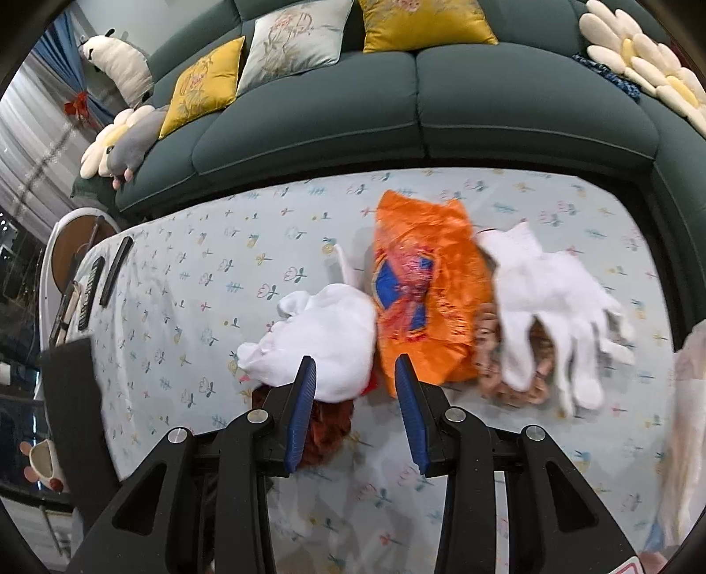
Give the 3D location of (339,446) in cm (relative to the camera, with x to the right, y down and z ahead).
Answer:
(-1.0, 10.3, 17.0)

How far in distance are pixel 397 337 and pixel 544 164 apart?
745 mm

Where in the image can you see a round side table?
[69, 247]

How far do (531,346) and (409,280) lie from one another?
96 mm

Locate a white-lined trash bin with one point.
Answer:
(688, 398)

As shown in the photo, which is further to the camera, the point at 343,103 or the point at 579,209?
the point at 343,103

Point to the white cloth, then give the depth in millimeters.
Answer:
(327, 335), 161 millimeters

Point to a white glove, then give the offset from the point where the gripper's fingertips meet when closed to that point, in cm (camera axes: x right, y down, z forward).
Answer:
(551, 300), offset (12.3, -3.4, 1.1)

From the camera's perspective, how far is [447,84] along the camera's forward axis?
445 mm

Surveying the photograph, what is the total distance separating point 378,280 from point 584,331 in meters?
0.150

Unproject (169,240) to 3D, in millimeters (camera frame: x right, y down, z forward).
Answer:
(-283, -86, 344)

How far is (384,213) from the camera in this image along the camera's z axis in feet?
0.658

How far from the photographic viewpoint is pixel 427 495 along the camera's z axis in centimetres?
13.9

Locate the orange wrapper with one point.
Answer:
[422, 290]

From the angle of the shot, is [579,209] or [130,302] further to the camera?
[130,302]

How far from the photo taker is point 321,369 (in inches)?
5.84

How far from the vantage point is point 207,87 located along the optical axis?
0.711 meters

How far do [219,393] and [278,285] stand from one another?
0.372ft

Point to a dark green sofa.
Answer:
(396, 111)

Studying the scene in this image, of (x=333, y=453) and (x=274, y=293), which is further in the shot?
(x=274, y=293)

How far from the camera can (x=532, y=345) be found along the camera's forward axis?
0.142 meters

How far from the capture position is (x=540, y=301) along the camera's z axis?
5.58 inches

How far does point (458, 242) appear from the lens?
18.8 cm
